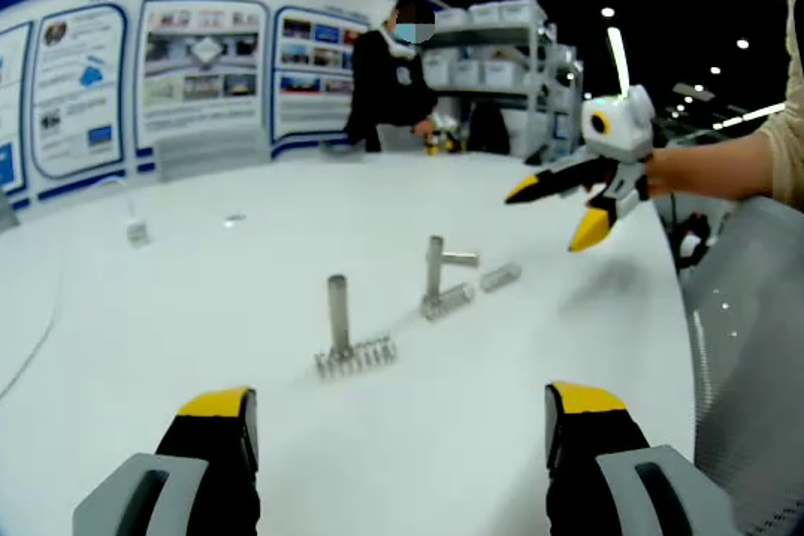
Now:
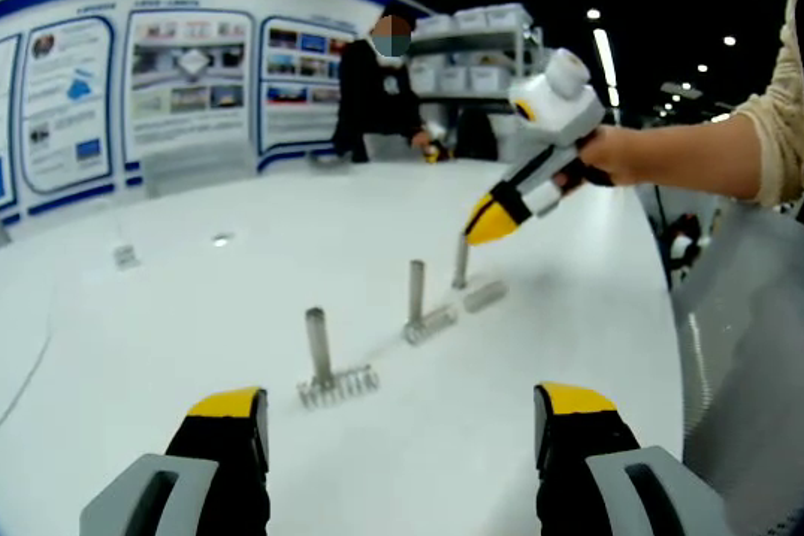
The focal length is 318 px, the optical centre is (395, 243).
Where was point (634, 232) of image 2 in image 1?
[646, 225]
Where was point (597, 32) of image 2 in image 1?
[610, 30]
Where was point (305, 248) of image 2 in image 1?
[320, 229]
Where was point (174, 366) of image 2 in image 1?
[185, 338]
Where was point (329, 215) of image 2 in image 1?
[343, 199]
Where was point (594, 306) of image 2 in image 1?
[607, 292]
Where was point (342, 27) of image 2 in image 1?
[356, 18]
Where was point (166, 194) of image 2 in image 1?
[179, 179]
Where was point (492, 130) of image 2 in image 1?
[504, 125]
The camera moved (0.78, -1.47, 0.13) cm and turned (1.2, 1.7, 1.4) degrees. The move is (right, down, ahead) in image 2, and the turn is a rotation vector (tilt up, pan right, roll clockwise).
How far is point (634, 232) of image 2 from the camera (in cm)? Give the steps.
Match in image 1: (646, 225)
Lens distortion: too large to triangulate
Depth by eye ~ 54.6 cm
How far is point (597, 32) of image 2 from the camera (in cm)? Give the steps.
Match in image 1: (610, 30)
Lens distortion: too large to triangulate
Depth by eye ~ 286.9 cm
